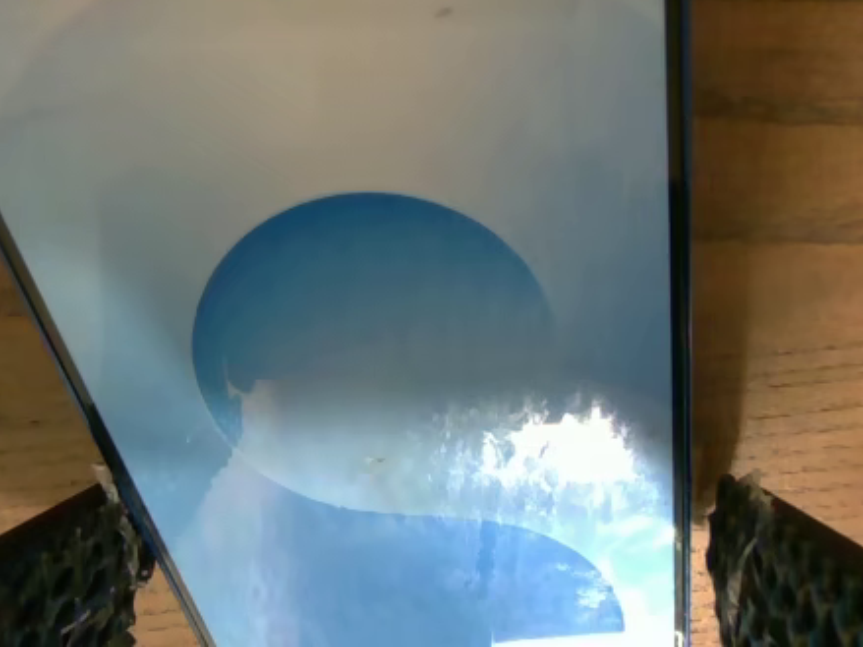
Which way and how far, horizontally and vertically, to line the fingers up with the phone @ [392, 235]? A rough figure will do.
left 0 centimeters / up 4 centimeters
